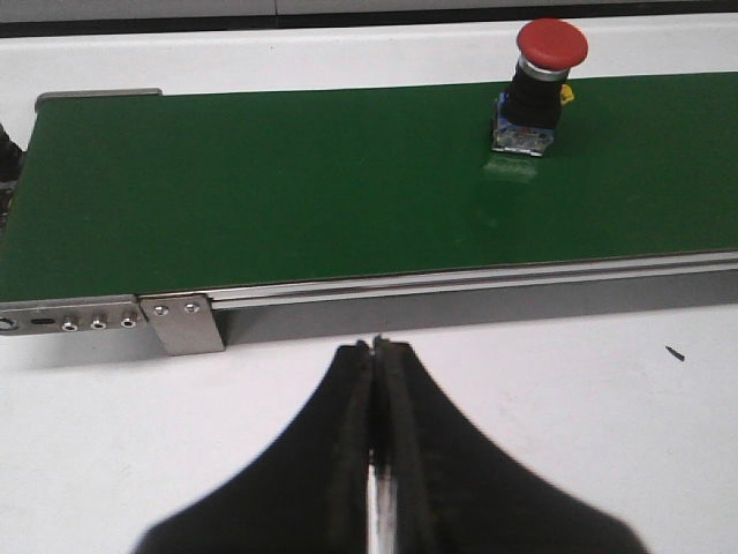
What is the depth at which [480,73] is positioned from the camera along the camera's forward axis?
1.666ft

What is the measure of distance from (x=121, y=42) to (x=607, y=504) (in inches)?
20.22

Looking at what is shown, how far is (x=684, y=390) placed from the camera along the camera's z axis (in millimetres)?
349

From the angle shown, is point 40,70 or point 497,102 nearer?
point 497,102

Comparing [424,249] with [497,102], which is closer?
[424,249]

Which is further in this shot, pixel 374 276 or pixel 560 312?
pixel 560 312

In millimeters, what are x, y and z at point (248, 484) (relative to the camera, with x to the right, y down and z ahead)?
(-14, 28, 68)

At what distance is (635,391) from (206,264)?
0.265 m

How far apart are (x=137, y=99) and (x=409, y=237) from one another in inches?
7.90

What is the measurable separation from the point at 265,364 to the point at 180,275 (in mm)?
82

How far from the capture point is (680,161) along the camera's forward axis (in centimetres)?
35.9

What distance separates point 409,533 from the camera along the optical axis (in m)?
0.065

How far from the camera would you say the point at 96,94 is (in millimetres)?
371

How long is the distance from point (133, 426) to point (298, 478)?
0.290 m

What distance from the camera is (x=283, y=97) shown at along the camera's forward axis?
377 mm

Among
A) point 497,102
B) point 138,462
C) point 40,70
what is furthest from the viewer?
point 40,70

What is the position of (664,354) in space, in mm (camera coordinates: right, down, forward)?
(188, 66, 363)

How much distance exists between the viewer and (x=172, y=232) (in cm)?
31.3

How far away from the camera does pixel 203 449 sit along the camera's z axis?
0.316 meters

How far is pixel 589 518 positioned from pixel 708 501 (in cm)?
32.0

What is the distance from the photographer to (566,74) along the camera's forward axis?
32.1cm

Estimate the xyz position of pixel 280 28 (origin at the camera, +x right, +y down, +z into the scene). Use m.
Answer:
(-0.084, -0.209, 0.533)

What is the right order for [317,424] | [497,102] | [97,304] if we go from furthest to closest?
[497,102] > [97,304] > [317,424]
